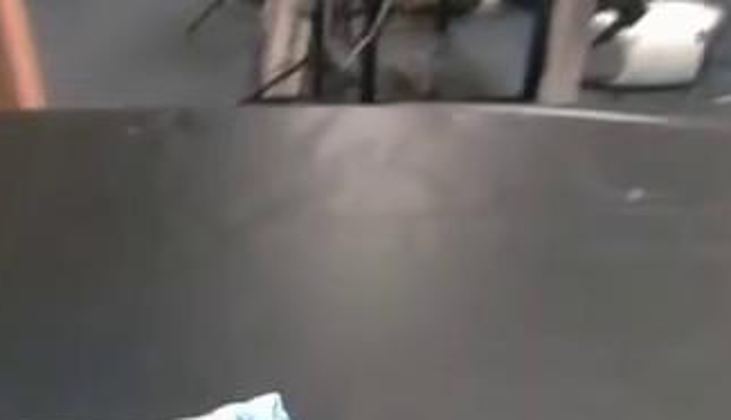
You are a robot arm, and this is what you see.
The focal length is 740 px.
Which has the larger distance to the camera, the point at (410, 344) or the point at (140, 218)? Looks like the point at (140, 218).
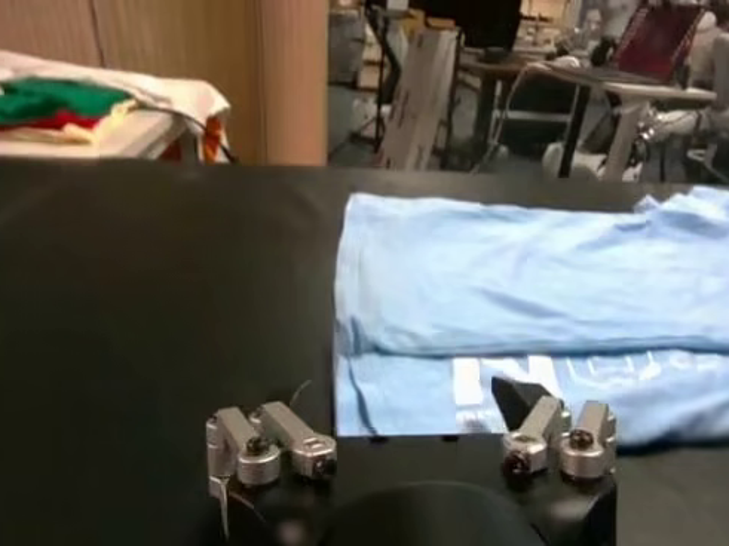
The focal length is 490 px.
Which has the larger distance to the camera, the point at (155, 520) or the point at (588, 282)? Looks like the point at (588, 282).
